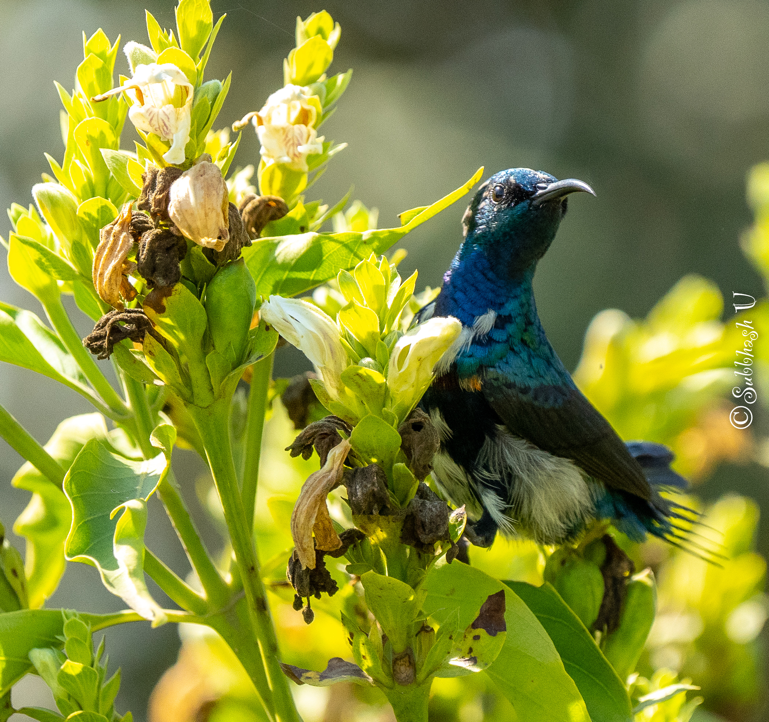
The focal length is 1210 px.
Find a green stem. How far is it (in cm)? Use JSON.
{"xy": [255, 433], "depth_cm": 23.6}
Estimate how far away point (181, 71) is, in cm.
20.7
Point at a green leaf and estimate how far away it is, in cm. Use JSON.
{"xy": [326, 252], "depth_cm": 22.6}
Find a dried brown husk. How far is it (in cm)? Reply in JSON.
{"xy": [317, 508], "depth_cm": 20.0}
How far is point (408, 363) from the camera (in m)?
0.203
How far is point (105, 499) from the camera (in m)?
0.202
